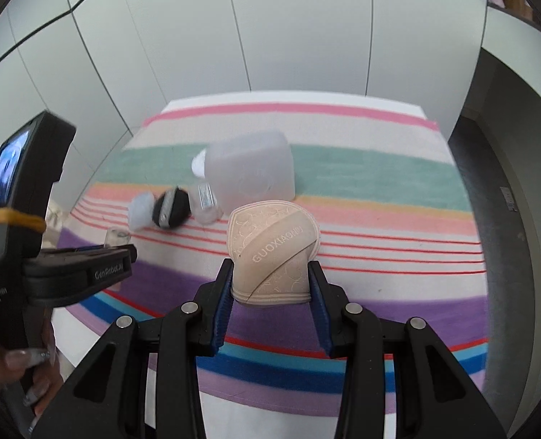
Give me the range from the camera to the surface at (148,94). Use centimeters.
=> 51.3
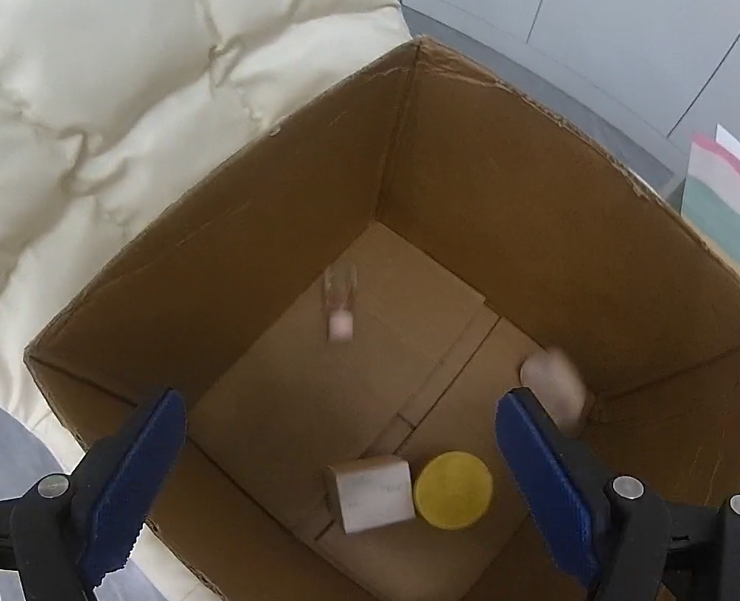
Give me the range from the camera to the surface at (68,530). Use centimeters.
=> 6.2
